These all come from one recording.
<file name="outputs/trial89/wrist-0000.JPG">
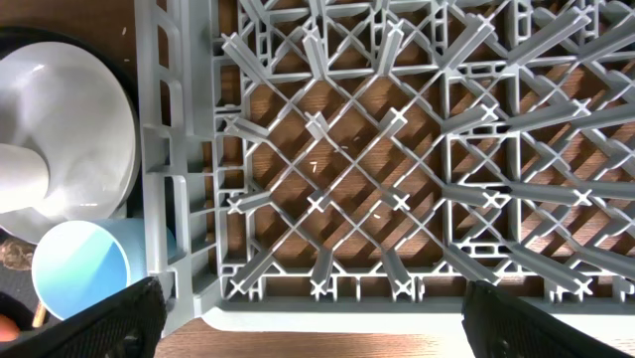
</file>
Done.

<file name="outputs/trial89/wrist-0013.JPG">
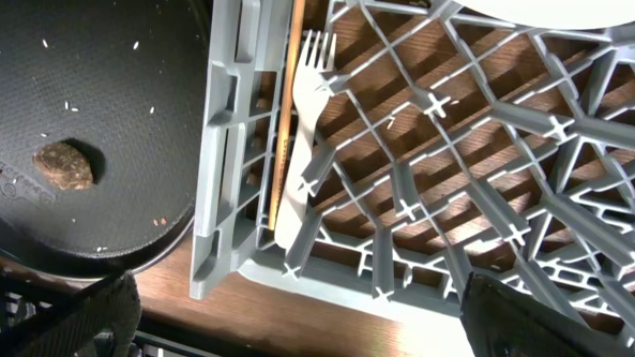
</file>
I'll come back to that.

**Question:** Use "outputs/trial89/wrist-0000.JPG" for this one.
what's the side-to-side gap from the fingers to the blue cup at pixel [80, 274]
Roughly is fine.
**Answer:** 194 mm to the left

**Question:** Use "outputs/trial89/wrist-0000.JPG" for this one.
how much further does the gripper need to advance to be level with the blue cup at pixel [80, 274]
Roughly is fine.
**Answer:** 134 mm

